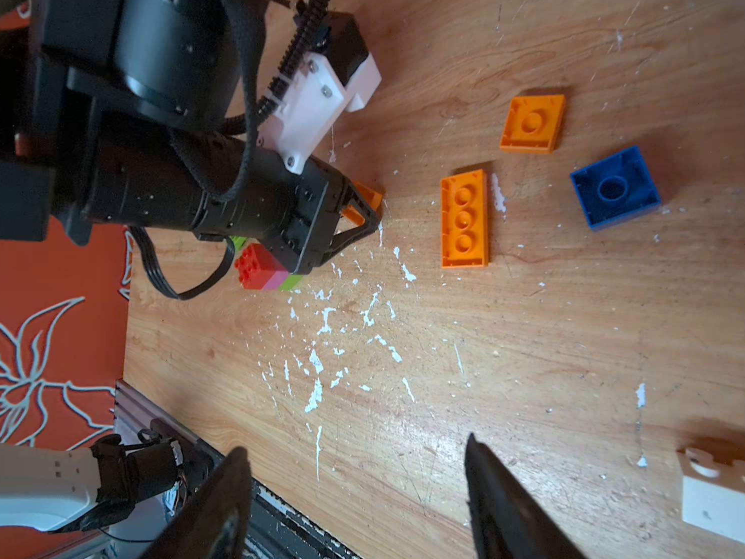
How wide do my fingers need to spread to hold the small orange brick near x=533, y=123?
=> 3.4cm.
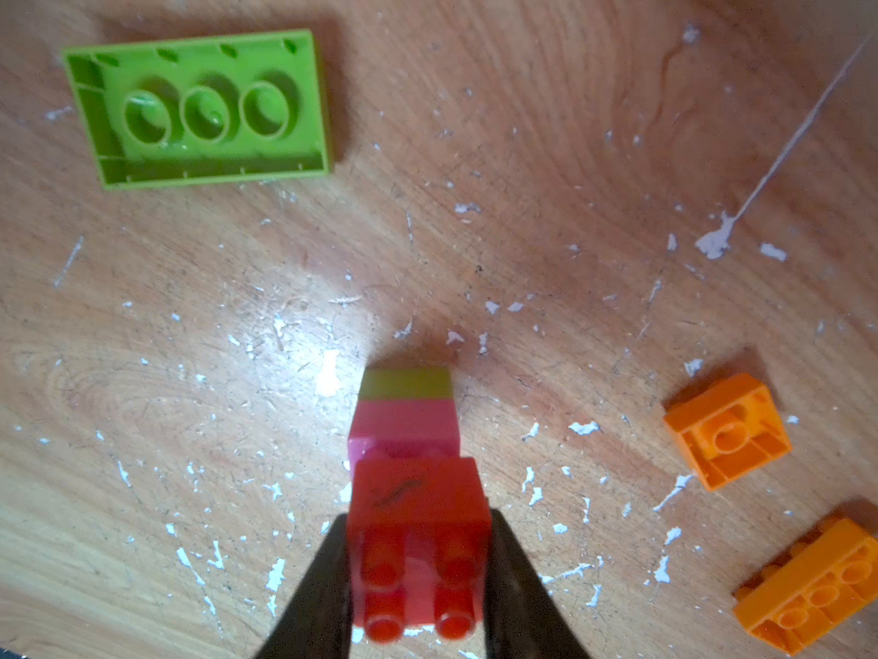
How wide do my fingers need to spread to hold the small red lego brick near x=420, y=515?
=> 3.0cm.
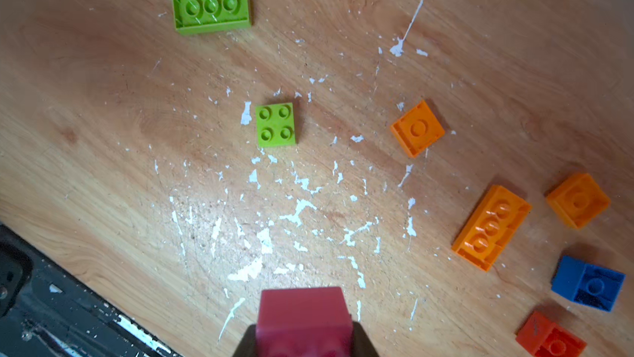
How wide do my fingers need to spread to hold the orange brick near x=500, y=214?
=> 3.7cm.
